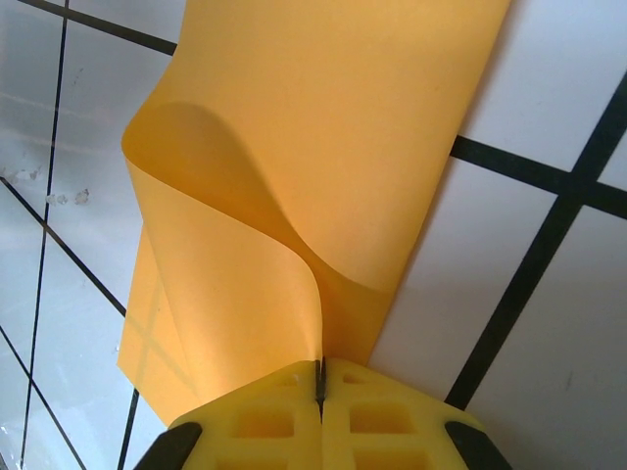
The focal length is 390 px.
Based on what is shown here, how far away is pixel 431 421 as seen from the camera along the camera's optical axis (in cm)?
6.3

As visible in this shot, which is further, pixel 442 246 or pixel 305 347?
pixel 305 347

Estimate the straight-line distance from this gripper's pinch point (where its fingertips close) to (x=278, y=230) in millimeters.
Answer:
39

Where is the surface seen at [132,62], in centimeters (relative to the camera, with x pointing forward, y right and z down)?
(13.6, -6.4, -6.3)

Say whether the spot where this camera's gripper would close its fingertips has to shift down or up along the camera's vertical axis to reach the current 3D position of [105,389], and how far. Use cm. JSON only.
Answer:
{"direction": "down", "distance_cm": 3.2}

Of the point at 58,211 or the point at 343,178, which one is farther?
the point at 58,211

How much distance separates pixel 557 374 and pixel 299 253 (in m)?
0.058

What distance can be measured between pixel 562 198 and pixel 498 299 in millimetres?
21

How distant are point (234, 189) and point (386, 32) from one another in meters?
0.055

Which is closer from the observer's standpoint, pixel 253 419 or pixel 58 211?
pixel 253 419

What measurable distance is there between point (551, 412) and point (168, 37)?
0.141 meters

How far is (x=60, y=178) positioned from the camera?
180 millimetres

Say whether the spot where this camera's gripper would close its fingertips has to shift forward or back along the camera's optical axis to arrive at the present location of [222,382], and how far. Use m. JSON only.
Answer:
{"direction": "forward", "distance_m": 0.023}

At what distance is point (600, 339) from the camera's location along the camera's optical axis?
0.063 metres

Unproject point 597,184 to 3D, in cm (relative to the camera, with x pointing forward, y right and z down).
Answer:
(6.1, 4.5, -0.9)

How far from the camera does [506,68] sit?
0.067 m

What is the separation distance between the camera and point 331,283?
0.091 meters

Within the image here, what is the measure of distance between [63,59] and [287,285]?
154mm

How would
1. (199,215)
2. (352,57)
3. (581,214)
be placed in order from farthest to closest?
(199,215) > (352,57) > (581,214)

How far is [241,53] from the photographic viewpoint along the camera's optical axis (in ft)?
0.336

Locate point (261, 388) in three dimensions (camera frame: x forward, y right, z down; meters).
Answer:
(0.076, -0.010, 0.029)

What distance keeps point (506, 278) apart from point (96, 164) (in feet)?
0.515

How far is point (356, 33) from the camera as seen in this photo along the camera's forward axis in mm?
82

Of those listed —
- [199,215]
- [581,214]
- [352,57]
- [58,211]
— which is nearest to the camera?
[581,214]

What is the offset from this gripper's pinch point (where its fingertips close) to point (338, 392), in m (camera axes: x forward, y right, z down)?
(-0.019, 0.003, -0.005)

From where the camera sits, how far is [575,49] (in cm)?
6.1

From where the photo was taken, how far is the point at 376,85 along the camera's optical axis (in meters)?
0.081
